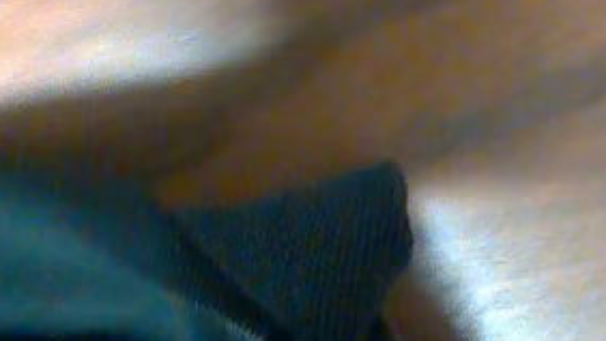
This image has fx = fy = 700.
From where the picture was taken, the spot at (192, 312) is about 11.8 cm away.
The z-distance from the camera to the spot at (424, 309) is 12.5 cm.
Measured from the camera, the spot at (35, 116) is 11.9 cm away.
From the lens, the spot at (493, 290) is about 12.2 cm away.
